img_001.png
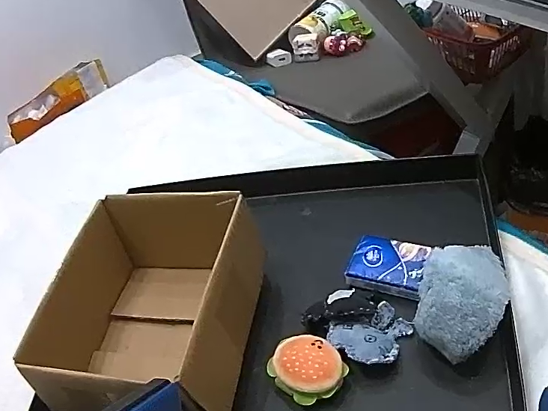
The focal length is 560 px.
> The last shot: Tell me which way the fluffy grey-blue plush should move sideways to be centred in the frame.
left
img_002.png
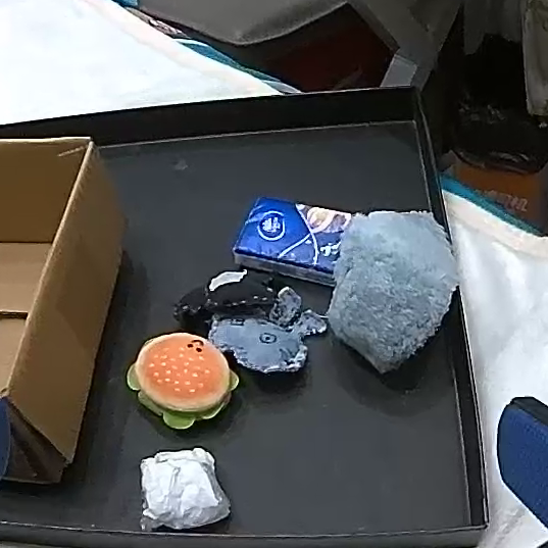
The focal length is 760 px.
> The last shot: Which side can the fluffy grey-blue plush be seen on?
right
